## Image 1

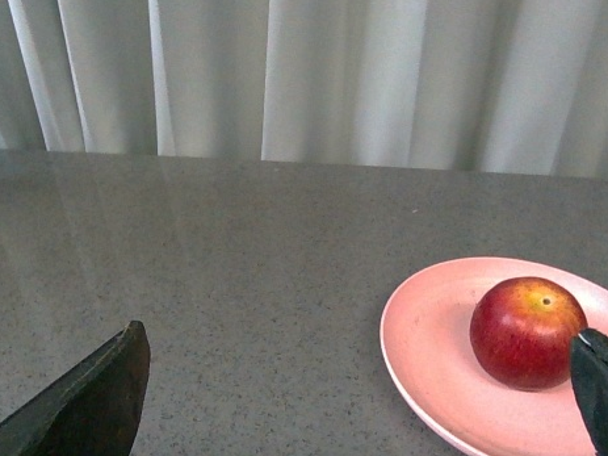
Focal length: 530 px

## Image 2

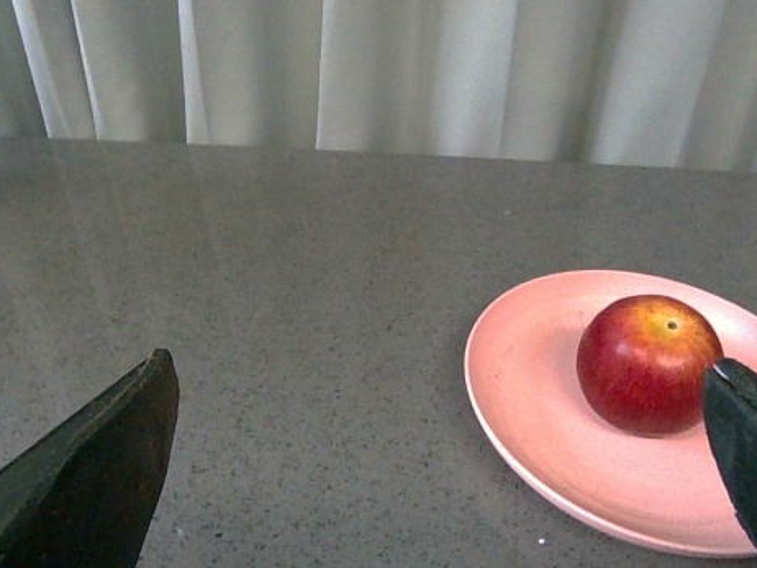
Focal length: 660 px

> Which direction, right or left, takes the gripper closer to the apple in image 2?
right
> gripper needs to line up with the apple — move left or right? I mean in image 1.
right
